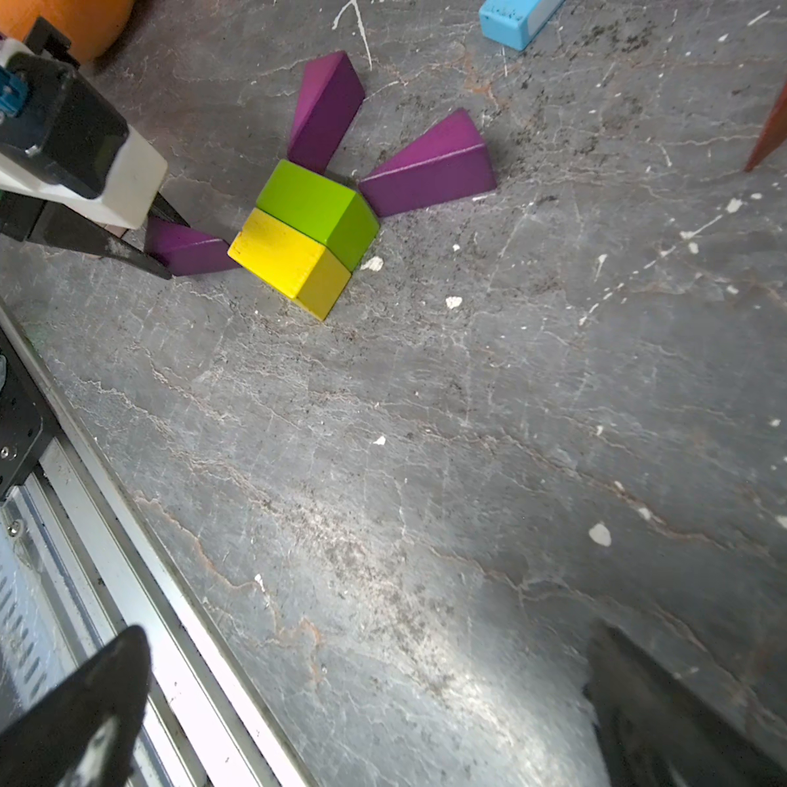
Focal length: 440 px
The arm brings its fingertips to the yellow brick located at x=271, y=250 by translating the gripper 5.8 cm to the left, 4.7 cm up and 17.6 cm forward.
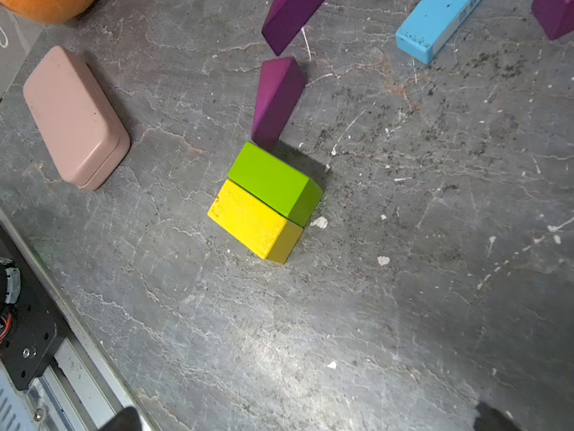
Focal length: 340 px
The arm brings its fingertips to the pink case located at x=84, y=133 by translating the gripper 22.0 cm to the left, 2.3 cm up and 25.7 cm forward.
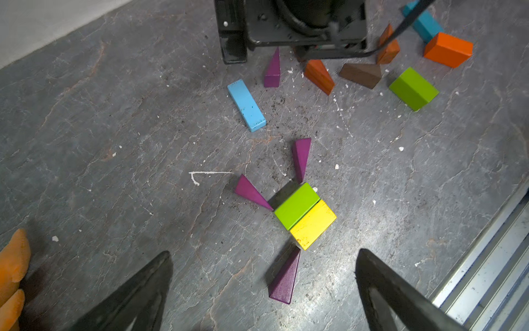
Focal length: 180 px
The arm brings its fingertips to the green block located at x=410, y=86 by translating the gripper 23.7 cm to the right, 5.1 cm up and 25.1 cm forward.
